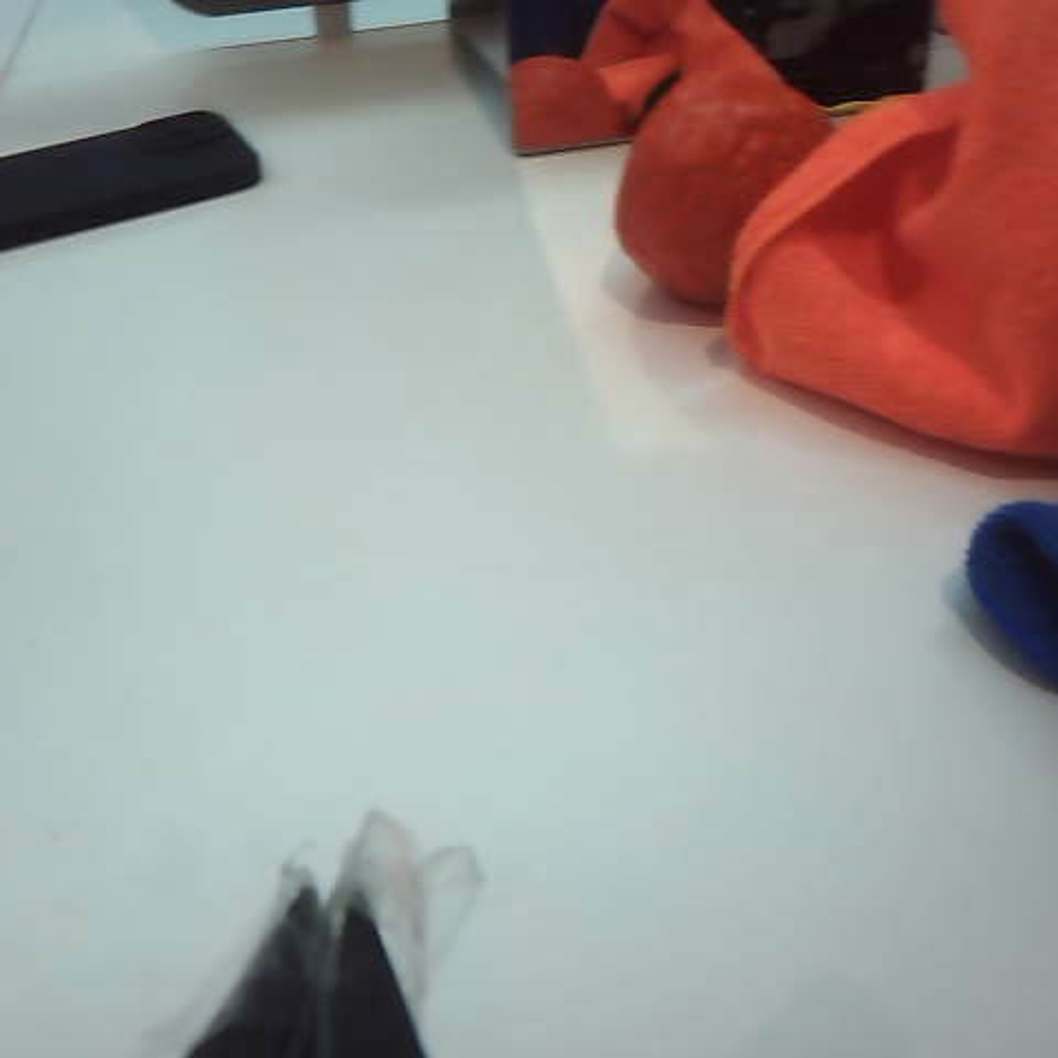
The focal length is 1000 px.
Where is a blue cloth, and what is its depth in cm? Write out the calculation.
Location: (1039, 556)
Edges: (1039, 503), (1039, 671)
Apparent size = 671 - 503 = 168 px
True size ≈ 3.7 cm
Depth = focal length * true size / apparent size = 1000 * 3.7 / 168 = 22.0 cm
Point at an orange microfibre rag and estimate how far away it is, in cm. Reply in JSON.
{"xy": [922, 276], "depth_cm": 29.3}
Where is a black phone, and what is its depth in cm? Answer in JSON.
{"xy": [181, 159], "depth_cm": 46.6}
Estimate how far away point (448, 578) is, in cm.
26.5
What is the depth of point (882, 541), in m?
0.263
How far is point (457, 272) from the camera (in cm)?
38.8
